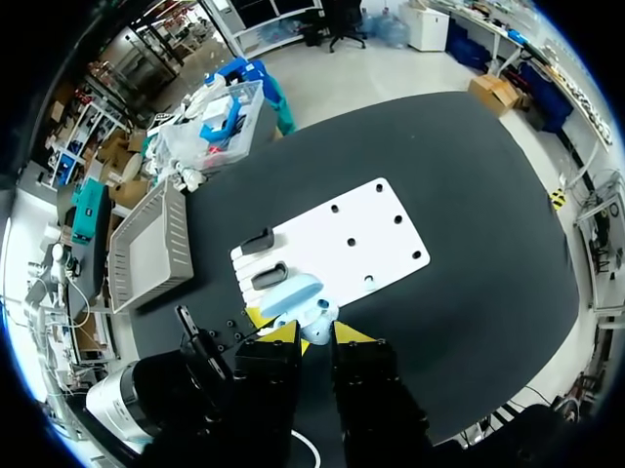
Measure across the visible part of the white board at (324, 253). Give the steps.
Real size ≈ 15.7 cm
Edge pixels: (305, 213), (349, 302)
Size in pixels = sqrt((349 - 305)^2 + (302 - 213)^2) = 99 px
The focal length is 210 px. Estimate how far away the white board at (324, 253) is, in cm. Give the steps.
Depth = focal length * real size / size in pixels = 210 * 15.7 / 99 = 33.3 cm
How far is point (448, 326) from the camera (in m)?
0.254
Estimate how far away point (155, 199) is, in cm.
39.3
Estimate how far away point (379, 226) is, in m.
0.304
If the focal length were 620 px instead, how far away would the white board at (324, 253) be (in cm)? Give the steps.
Depth = focal length * real size / size in pixels = 620 * 15.7 / 99 = 98.3 cm
